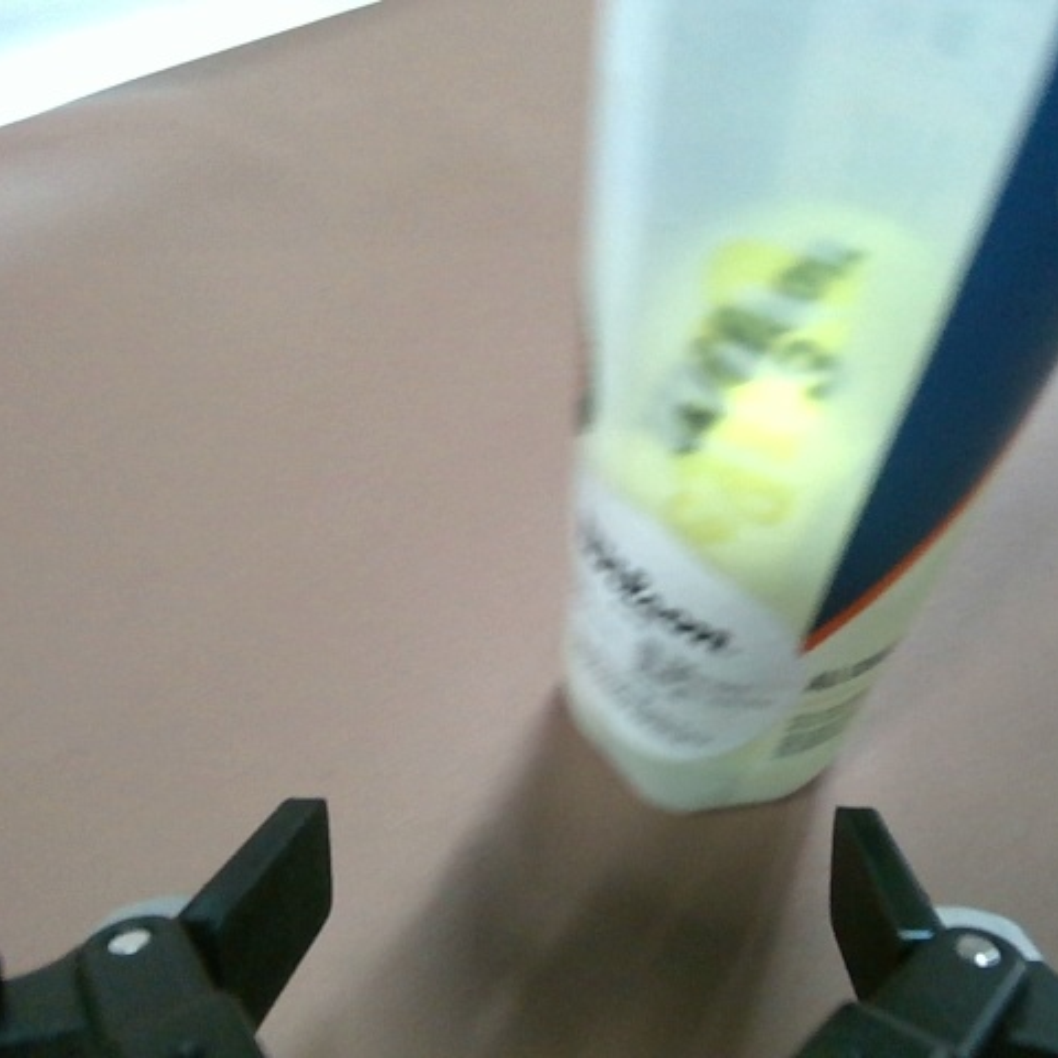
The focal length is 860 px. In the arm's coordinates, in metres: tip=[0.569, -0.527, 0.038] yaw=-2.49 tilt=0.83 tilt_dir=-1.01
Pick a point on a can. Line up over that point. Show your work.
Can: pixel (807, 441)
Spot straight below the gripper: (578, 923)
Error right in the picture ≈ 0.025 m
Error up in the picture ≈ 0.018 m
Picture right, in the arm's axes = (cos(yaw), sin(yaw)) = (cos(-2.49), sin(-2.49)) = (-0.795, -0.606)
Picture up, in the arm's axes = (-sin(yaw), cos(yaw)) = (0.606, -0.795)
Move = error right · picture right + error up · picture up = 0.025 · (-0.795, -0.606) + 0.018 · (0.606, -0.795) = (-0.009, -0.029) m
Target = tip + move = (0.569, -0.527) + (-0.009, -0.029) = (0.560, -0.556) m
Distance to move = √((-0.009)² + (-0.029)²) = 0.030 m
Lined up already (within 0.02 m)? 0.030 ≥ 0.02, so no
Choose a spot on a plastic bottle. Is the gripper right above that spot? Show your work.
Plastic bottle: pixel (774, 364)
Spot straight below the gripper: (578, 923)
Error right in the picture ≈ 0.019 m
Error up in the picture ≈ 0.020 m
Picture right, in the arm's axes = (cos(yaw), sin(yaw)) = (cos(-2.49), sin(-2.49)) = (-0.795, -0.606)
Picture up, in the arm's axes = (-sin(yaw), cos(yaw)) = (0.606, -0.795)
Move = error right · picture right + error up · picture up = 0.019 · (-0.795, -0.606) + 0.020 · (0.606, -0.795) = (-0.003, -0.027) m
Target = tip + move = (0.569, -0.527) + (-0.003, -0.027) = (0.566, -0.554) m
Distance to move = √((-0.003)² + (-0.027)²) = 0.027 m
Lined up (within 0.02 m)? 0.027 ≥ 0.02, so no
